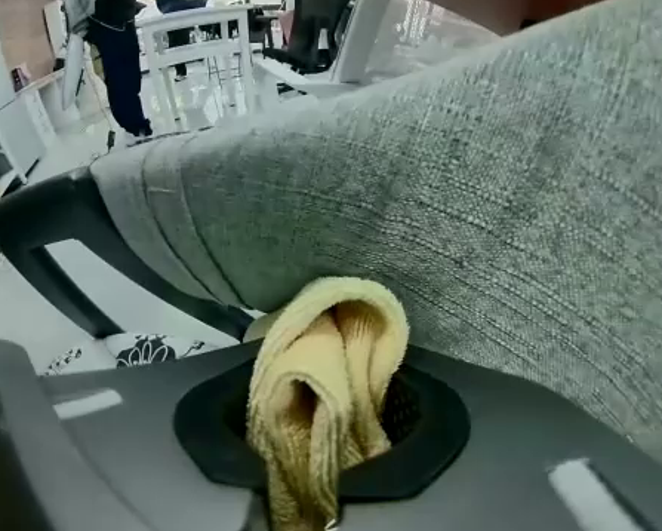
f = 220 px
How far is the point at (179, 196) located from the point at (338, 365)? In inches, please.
That's roughly 3.3 inches.

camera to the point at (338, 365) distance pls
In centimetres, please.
I'd estimate 7.3 centimetres.

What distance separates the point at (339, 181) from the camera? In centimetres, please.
About 5.9 centimetres.

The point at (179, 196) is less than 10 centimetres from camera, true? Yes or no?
Yes.

